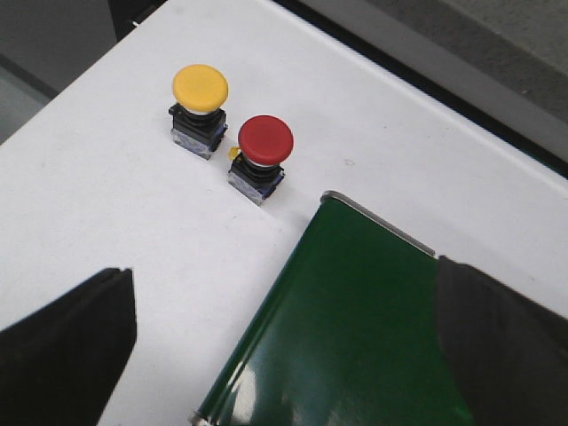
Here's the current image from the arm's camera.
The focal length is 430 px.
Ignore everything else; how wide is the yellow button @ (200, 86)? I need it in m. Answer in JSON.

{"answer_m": 0.037}

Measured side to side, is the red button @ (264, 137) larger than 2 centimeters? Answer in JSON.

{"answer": true}

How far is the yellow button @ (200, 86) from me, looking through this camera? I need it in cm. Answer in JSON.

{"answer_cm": 30.4}

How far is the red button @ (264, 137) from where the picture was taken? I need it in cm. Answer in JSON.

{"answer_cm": 29.9}

